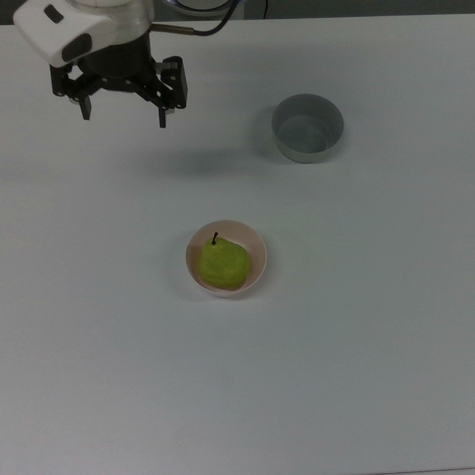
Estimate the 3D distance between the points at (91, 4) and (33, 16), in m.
0.058
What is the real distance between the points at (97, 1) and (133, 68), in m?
0.102
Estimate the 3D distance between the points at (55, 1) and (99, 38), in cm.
4.9
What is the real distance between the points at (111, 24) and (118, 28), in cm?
1.1
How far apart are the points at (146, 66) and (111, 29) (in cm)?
9.7
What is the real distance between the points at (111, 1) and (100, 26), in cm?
2.6
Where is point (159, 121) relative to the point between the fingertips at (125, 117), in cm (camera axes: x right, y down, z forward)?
4.6, 0.8, -1.4
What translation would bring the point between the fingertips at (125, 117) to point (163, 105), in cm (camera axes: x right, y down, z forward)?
5.5, -0.5, -4.2
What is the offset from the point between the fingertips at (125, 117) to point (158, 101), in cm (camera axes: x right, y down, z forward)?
4.9, -0.8, -5.0
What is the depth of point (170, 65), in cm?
64.8
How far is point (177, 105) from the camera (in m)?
0.690
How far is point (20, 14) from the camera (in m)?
0.537
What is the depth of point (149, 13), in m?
0.565
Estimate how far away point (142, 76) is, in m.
0.650
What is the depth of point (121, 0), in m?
0.523
